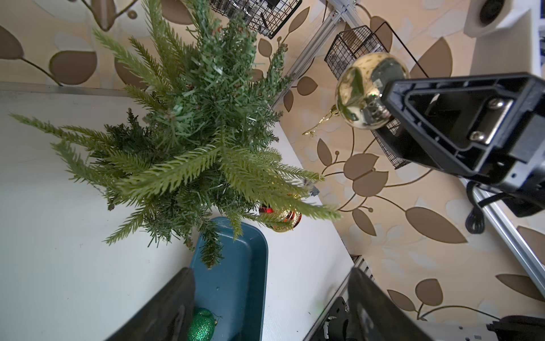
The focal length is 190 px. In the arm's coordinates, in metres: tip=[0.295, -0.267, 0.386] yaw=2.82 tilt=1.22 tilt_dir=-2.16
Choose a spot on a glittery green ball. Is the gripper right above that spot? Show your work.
Glittery green ball: pixel (203, 323)
Going straight down, the gripper lands at: (149, 315)
Gap right in the image ~ 0.080 m
Gap up in the image ~ -0.011 m
Image right, in the arm's axes = (cos(yaw), sin(yaw)) = (cos(2.82), sin(2.82)) = (-0.949, 0.316)
Image up, in the arm's axes = (-sin(yaw), cos(yaw)) = (-0.316, -0.949)
Move = gap right * image right + gap up * image up = 0.080 * (-0.949, 0.316) + (-0.011) * (-0.316, -0.949) = (-0.072, 0.036) m
New position = tip + move = (0.295, -0.267) + (-0.072, 0.036) = (0.223, -0.231) m
Length of the move = sqrt((-0.072)**2 + 0.036**2) = 0.080 m
Lined up (within 0.02 m)? 0.080 >= 0.02, so no
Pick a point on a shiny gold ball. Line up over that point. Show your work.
Shiny gold ball: pixel (375, 69)
Going straight down, the gripper lands at: (149, 315)
Gap right in the image ~ 0.051 m
Gap up in the image ~ 0.137 m
Image right, in the arm's axes = (cos(yaw), sin(yaw)) = (cos(2.82), sin(2.82)) = (-0.949, 0.316)
Image up, in the arm's axes = (-sin(yaw), cos(yaw)) = (-0.316, -0.949)
Move = gap right * image right + gap up * image up = 0.051 * (-0.949, 0.316) + 0.137 * (-0.316, -0.949) = (-0.092, -0.114) m
New position = tip + move = (0.295, -0.267) + (-0.092, -0.114) = (0.203, -0.381) m
Length of the move = sqrt((-0.092)**2 + (-0.114)**2) = 0.146 m
Lined up before the move (within 0.02 m)? 0.146 >= 0.02, so no
